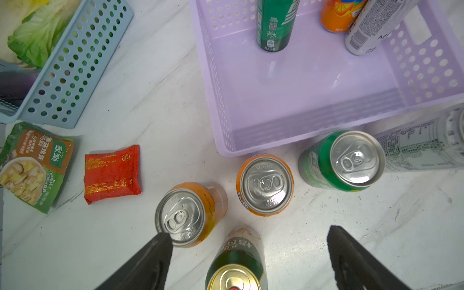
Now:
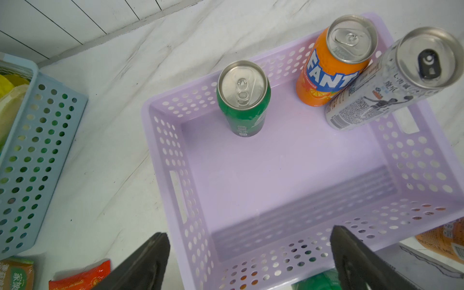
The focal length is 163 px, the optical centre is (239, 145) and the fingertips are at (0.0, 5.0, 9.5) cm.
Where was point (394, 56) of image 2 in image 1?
out of view
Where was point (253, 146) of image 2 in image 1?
[277, 62]
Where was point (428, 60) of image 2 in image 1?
out of view
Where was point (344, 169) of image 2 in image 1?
[357, 88]
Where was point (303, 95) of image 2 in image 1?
[327, 17]
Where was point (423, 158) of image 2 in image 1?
[433, 62]
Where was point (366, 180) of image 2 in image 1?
[377, 98]
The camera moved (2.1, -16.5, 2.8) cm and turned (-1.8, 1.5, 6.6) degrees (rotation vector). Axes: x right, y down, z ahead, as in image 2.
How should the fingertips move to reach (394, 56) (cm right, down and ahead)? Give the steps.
In image 1: out of view, so can't triangulate
Estimated depth ≈ 14.0 cm
Right of the camera ≈ 13.3 cm
Down from the camera ≈ -7.1 cm
Offset = (right, down, depth) - fingertips = (13.3, -7.1, 14.0) - (0.0, 5.0, 9.5) = (13.3, -12.1, 4.5) cm
If I closed now, would that point be between the fingertips? no
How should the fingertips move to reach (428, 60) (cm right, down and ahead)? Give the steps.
In image 1: out of view, so can't triangulate
Estimated depth ≈ 13.5 cm
Right of the camera ≈ 15.6 cm
Down from the camera ≈ -6.7 cm
Offset = (right, down, depth) - fingertips = (15.6, -6.7, 13.5) - (0.0, 5.0, 9.5) = (15.6, -11.7, 4.0) cm
If I closed now, would that point be between the fingertips? no
